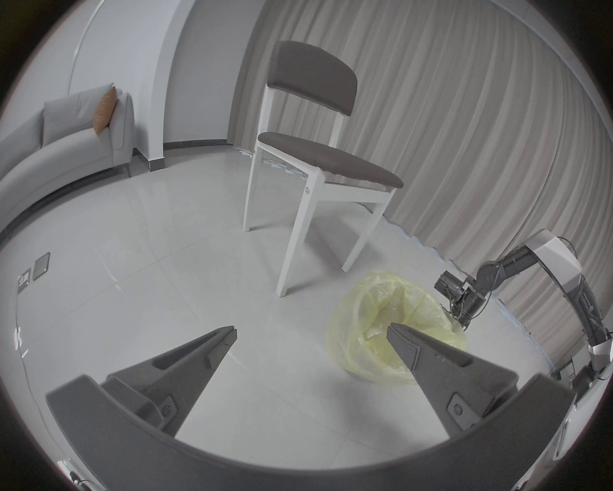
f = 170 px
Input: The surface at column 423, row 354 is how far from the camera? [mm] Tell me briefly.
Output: The camera is separated from the surface at column 423, row 354 by 55 millimetres.
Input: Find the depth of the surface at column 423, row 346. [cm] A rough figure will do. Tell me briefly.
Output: From the viewpoint of this photo, the surface at column 423, row 346 is 5 centimetres away.
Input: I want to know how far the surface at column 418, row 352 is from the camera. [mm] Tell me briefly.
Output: The distance from the camera to the surface at column 418, row 352 is 57 millimetres.
